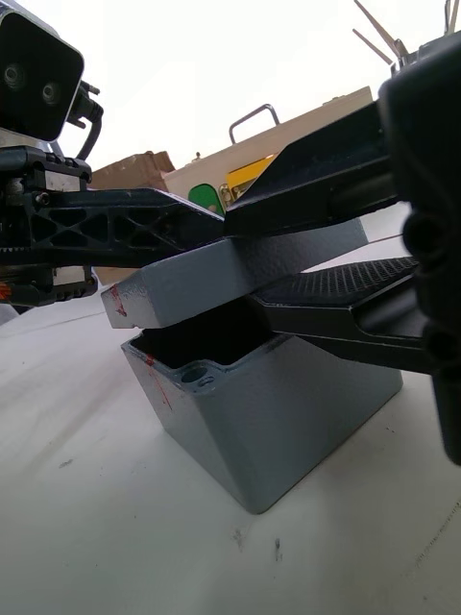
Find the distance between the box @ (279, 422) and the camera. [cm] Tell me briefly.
Roughly 10.7 cm.
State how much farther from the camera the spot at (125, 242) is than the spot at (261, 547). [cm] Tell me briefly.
Around 2.9 cm deeper.
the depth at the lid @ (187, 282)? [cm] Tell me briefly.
Estimated at 8.7 cm.
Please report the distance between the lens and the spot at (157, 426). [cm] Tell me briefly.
Around 16.6 cm.
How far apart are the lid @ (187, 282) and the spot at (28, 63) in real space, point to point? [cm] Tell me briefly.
They're about 11.8 cm apart.
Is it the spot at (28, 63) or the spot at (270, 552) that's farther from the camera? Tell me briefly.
I think the spot at (28, 63).
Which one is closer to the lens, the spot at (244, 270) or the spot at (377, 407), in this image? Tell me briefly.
That would be the spot at (244, 270).
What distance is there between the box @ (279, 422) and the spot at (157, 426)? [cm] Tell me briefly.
It comes to 7.8 cm.
